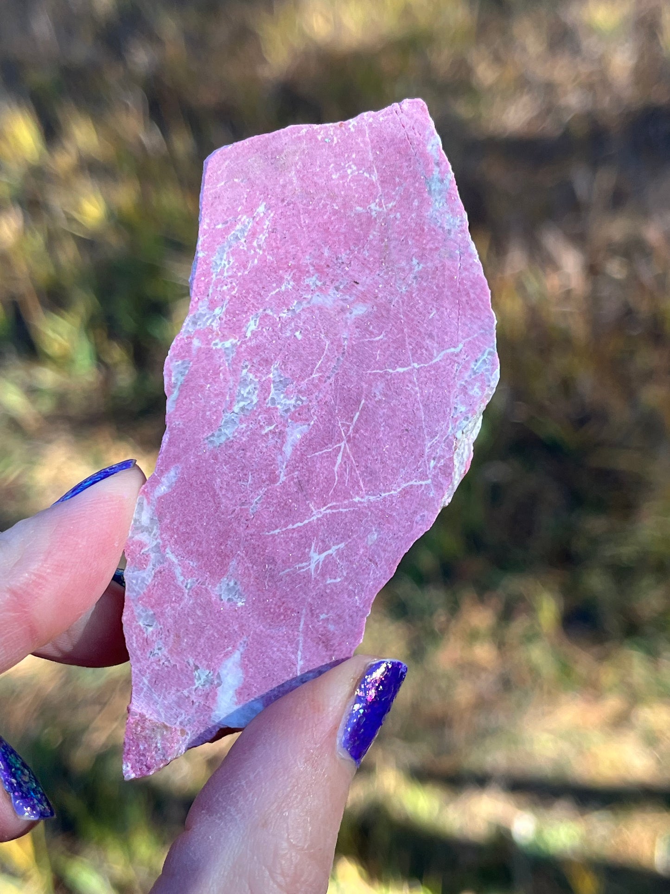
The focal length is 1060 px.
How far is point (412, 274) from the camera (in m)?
0.138
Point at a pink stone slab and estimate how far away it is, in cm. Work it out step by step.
Pixel: (300, 416)
Opposite edges: (171, 759), (402, 105)
Size in the image = sqrt((402 - 171)^2 + (759 - 105)^2) = 694 px
Physical size: about 9.0 cm
Distance from the camera = focal length * physical size / size in the image = 1060 * 9.0 / 694 = 13.7 cm
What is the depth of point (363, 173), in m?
0.140
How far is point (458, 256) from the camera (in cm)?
13.7
